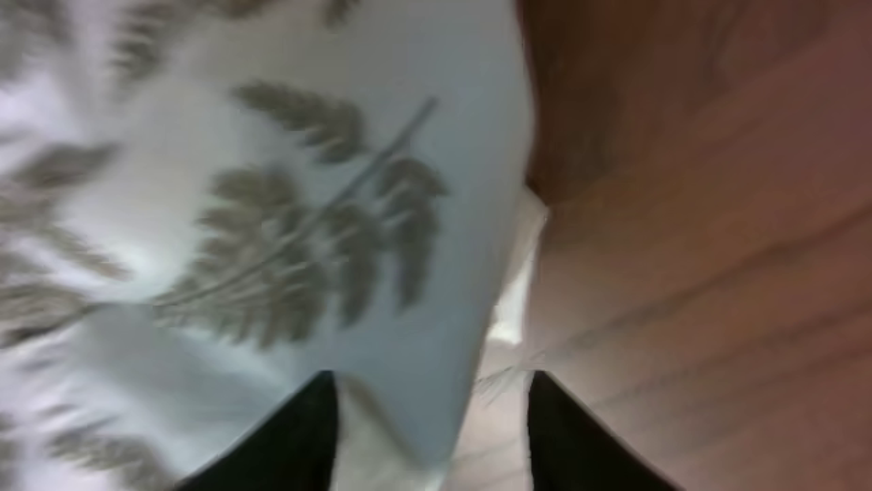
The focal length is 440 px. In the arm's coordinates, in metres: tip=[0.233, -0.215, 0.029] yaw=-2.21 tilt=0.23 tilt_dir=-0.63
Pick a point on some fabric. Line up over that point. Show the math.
Fabric: pixel (265, 149)
Spot straight below the gripper: (432, 326)
Gap right in the picture ~ -0.049 m
Gap up in the picture ~ 0.054 m
Picture right, in the arm's axes = (cos(yaw), sin(yaw)) = (cos(-2.21), sin(-2.21)) = (-0.597, -0.803)
Picture up, in the arm's axes = (-sin(yaw), cos(yaw)) = (0.803, -0.597)
Move = gap right * picture right + gap up * picture up = -0.049 * (-0.597, -0.803) + 0.054 * (0.803, -0.597) = (0.073, 0.007) m
New position = tip + move = (0.233, -0.215) + (0.073, 0.007) = (0.306, -0.208) m
Length of the move = sqrt(0.073**2 + 0.007**2) = 0.073 m
Lined up before moving (within 0.02 m)? 0.073 >= 0.02, so no
